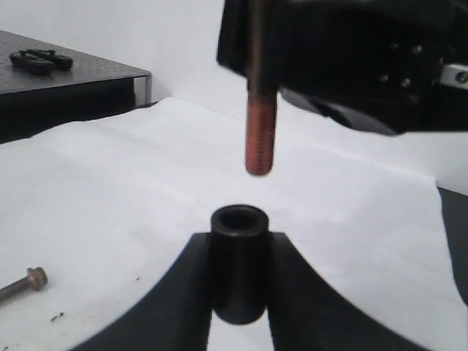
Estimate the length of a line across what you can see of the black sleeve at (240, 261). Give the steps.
Actual size: about 3.6 cm
Opposite edges: (240, 205), (240, 324)
Size in pixels = 324 - 205 = 119 px
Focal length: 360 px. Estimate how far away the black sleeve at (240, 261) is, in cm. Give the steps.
Distance = focal length * actual size / size in pixels = 360 * 3.6 / 119 = 10.9 cm
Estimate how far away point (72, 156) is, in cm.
51.9
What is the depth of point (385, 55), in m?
0.11
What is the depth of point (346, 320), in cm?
6.9
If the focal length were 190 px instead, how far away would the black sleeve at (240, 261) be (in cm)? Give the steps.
Distance = focal length * actual size / size in pixels = 190 * 3.6 / 119 = 5.7 cm
